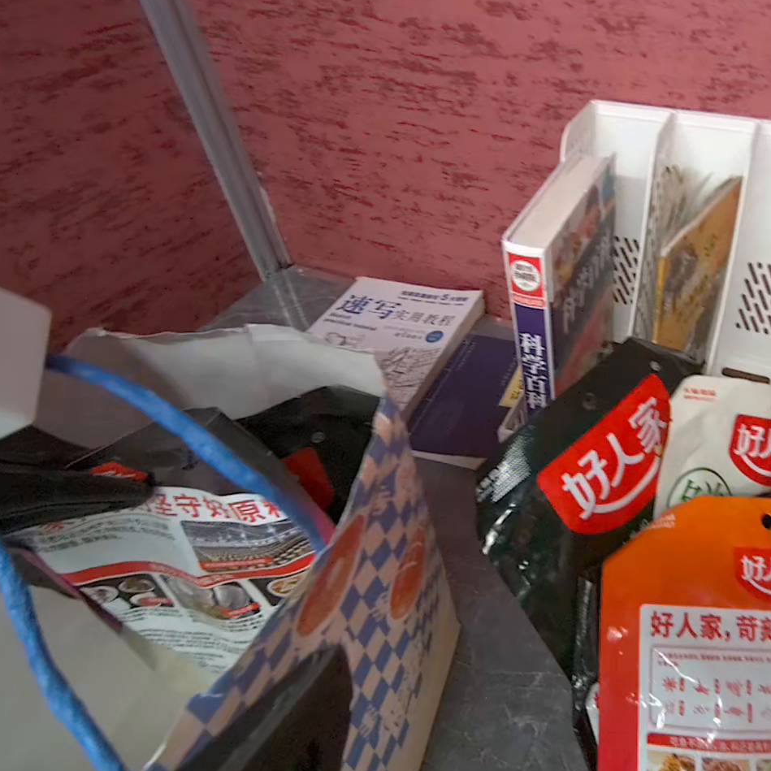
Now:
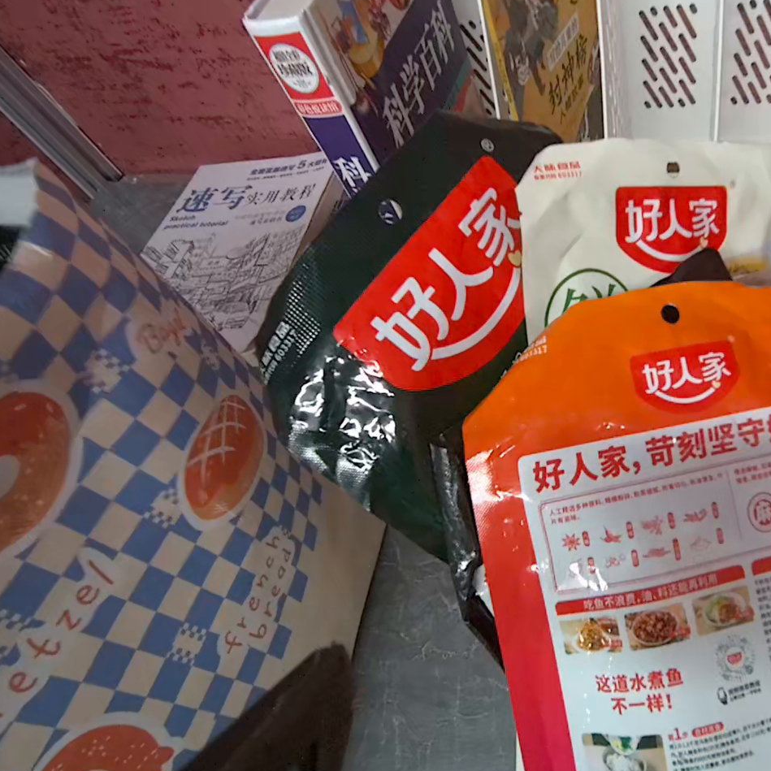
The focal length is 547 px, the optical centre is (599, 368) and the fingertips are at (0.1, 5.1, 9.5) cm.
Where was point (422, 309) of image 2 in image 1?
[595, 474]
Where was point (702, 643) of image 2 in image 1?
out of view
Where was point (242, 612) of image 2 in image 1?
[394, 700]
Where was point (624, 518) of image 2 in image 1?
[713, 675]
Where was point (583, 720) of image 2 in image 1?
out of view
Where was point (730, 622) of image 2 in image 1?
out of view
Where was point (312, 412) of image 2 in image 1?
[506, 532]
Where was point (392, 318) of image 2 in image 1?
[576, 476]
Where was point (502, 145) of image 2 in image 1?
[663, 367]
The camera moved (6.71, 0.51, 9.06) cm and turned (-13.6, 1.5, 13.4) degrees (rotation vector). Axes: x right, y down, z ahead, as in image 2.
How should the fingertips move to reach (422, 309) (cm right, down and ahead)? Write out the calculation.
Match in image 1: (595, 474)
Lens distortion: small
With the camera's turn undone = (595, 474) rotated by (13.6, -1.5, -13.4) degrees = (590, 344)
Shift in x = 590 - 422 = 168 px
Pixels from centre = 590 - 599 = -9 px
Depth = (focal length × move right - pixels from centre × move ahead) / shift = (547 × 6.71 - (-9) × 9.06) / 168 = (3670.37 - (-81.54)) / 168 = 3751.91 / 168 = 22.3 cm
Right of the camera ≈ -7.2 cm
Down from the camera ≈ -2.2 cm
Offset = (right, down, depth) - fingertips = (-7.2, -2.2, 22.3) - (0.1, 5.1, 9.5) = (-7.3, -7.3, 12.8) cm
Between the fingers? no
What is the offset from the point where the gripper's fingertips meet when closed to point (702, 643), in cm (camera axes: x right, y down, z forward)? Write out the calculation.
Match in image 1: out of view, so can't triangulate
Depth ≈ 22.2 cm
Right of the camera ≈ 4.2 cm
Down from the camera ≈ 10.4 cm
Offset = (right, down, depth) - fingertips = (4.2, 10.4, 22.2) - (0.1, 5.1, 9.5) = (4.1, 5.3, 12.7) cm
Between the fingers? no
